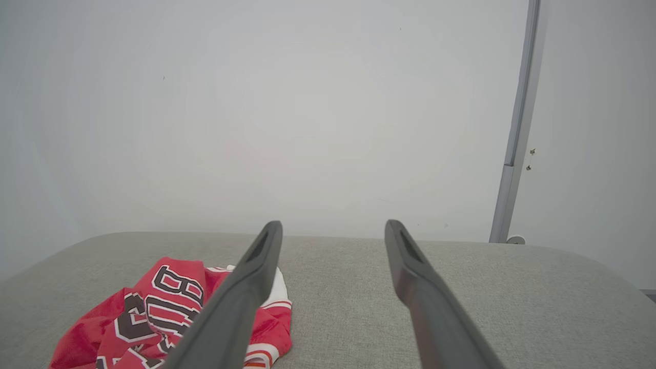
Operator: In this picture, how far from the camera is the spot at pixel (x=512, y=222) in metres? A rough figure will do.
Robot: 0.64m
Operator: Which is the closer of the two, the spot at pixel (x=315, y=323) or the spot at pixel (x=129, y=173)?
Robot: the spot at pixel (x=315, y=323)
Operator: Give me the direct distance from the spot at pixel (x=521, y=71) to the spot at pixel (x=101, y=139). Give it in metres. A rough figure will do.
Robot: 1.05m
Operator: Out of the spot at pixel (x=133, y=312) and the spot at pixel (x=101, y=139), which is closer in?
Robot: the spot at pixel (x=133, y=312)
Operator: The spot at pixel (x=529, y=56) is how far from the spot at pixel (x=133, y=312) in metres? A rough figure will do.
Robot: 0.77m
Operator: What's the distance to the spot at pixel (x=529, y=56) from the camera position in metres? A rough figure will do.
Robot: 0.50m
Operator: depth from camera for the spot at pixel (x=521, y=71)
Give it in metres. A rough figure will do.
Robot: 0.52m
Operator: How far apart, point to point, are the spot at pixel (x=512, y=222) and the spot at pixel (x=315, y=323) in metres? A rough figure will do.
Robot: 0.60m
